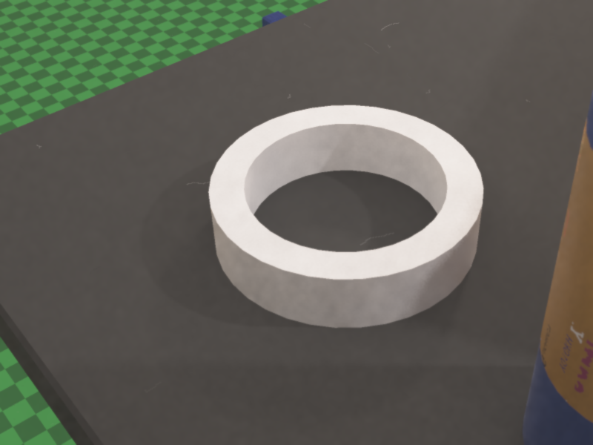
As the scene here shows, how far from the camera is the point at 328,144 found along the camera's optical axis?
0.378 meters

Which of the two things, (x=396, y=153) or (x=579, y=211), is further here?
(x=396, y=153)

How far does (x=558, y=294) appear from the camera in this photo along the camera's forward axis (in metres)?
0.237

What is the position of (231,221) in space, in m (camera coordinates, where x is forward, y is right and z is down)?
(0.330, -0.023, 0.000)

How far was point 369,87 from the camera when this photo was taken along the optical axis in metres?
0.435

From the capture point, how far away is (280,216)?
0.367 meters

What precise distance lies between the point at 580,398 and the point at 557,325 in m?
0.020

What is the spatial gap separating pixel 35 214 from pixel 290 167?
10.6 centimetres

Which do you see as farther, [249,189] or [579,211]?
[249,189]

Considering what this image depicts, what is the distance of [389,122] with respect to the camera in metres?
0.372

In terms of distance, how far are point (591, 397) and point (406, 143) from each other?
15.5 cm

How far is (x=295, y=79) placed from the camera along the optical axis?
442 millimetres

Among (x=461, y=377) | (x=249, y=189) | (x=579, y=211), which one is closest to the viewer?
(x=579, y=211)

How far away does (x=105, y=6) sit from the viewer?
7.901 ft

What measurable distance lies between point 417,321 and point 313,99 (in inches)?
5.70

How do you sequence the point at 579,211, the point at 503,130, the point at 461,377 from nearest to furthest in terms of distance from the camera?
1. the point at 579,211
2. the point at 461,377
3. the point at 503,130

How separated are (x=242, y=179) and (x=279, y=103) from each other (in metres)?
0.090

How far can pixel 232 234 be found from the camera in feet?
1.064

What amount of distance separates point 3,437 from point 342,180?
3.823ft

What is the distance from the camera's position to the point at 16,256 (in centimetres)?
35.5

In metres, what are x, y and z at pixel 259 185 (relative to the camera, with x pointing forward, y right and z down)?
(0.368, -0.015, -0.015)

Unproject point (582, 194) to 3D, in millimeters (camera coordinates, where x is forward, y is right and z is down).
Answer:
(214, 67, -6)
